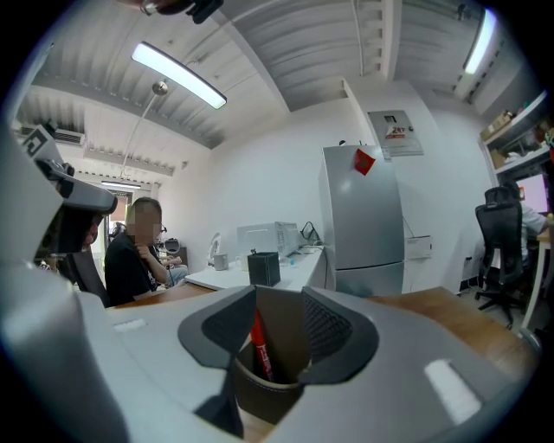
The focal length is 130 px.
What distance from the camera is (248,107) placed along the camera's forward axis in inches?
66.43

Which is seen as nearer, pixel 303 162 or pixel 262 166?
pixel 303 162

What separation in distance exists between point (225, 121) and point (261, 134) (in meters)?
0.752

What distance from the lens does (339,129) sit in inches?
55.98

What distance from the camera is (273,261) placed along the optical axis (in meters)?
0.471

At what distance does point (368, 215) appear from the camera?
29.38 inches

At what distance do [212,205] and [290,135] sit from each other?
175.0 centimetres

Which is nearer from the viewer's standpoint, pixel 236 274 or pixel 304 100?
pixel 236 274

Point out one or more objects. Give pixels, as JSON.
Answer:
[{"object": "red marker", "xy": [259, 344]}, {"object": "pen holder", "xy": [264, 393]}]

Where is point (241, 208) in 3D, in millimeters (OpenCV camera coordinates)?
(-566, -172, 1942)

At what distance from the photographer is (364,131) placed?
3.932ft

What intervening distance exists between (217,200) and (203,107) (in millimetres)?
1577

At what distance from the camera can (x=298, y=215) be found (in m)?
1.595

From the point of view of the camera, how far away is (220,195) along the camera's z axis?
2.149m

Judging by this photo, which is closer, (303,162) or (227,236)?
(303,162)

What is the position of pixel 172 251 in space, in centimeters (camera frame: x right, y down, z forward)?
(-206.3, 60.9, 211.7)

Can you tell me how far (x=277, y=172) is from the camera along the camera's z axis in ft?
5.708

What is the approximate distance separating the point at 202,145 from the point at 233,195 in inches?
52.66
